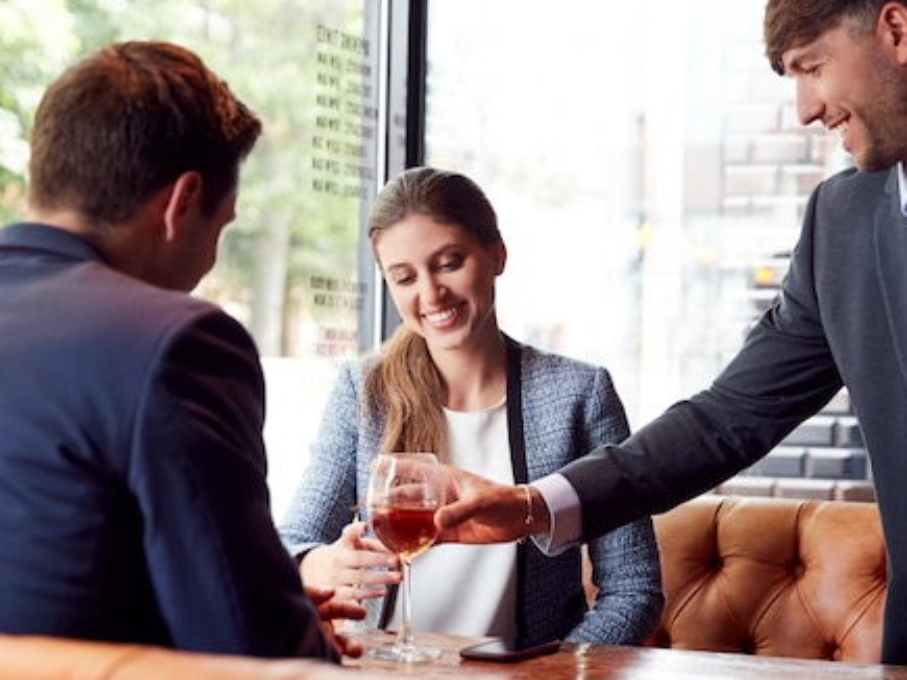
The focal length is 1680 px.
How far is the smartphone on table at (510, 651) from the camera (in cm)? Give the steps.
Opposite edges: (459, 651), (558, 651)
Real span ≈ 12.5 cm
Apparent span = 558 - 459 = 99 px
Distance = focal length * real span / apparent span = 1680 * 12.5 / 99 = 212.1 cm
